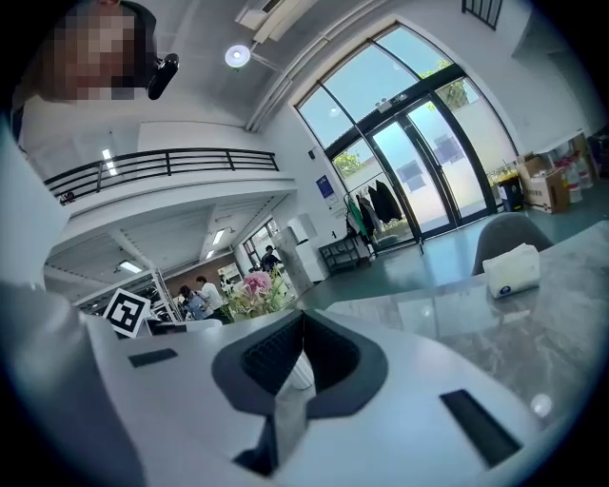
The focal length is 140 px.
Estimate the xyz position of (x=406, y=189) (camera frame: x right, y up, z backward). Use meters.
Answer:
(2.068, 1.018, -2.475)

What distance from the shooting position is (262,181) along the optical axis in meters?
3.07

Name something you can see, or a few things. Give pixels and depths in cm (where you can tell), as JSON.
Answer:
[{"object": "white pack", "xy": [512, 268]}, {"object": "chair", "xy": [510, 238]}, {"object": "flowers", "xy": [254, 284], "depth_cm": 30.8}]

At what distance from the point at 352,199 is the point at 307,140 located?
6.143 ft

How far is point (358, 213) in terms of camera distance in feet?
9.09

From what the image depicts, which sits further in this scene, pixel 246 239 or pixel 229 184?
pixel 246 239

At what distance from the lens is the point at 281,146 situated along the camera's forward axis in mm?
3690

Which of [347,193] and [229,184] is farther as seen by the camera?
[347,193]

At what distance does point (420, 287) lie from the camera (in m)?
1.40

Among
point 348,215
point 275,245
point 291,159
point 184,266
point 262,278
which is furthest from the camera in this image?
point 184,266

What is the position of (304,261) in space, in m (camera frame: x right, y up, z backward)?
(0.008, -0.545, -3.670)

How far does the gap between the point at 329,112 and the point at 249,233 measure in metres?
5.45

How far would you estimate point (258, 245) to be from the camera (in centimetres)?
648.0

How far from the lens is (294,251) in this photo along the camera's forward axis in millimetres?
3895

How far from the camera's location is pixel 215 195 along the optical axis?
2.23 meters

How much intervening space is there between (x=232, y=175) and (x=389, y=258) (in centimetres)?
356.9

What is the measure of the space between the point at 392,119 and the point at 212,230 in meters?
5.34

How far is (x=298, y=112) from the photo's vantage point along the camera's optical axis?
3278mm
